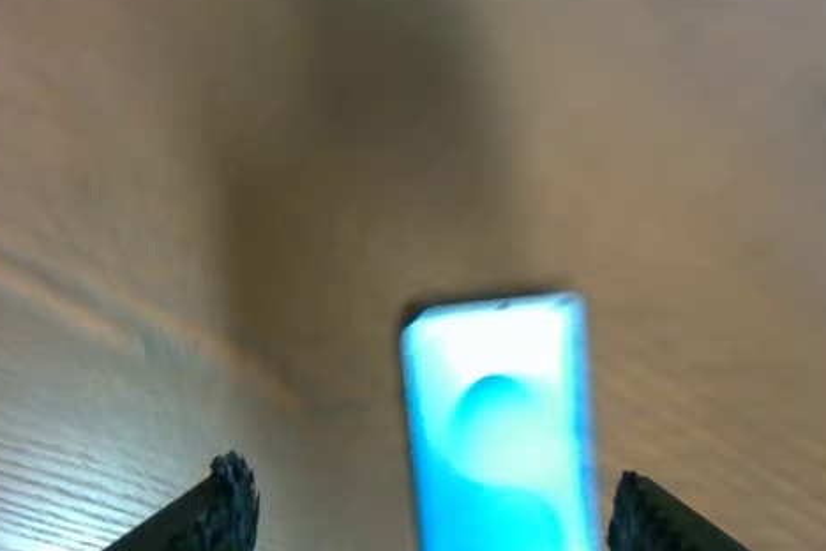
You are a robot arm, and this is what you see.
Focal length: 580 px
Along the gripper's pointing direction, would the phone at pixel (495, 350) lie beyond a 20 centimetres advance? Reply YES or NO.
NO
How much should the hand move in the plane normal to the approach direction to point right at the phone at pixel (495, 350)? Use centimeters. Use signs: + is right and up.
(3, -5)
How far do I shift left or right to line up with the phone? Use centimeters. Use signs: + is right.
3
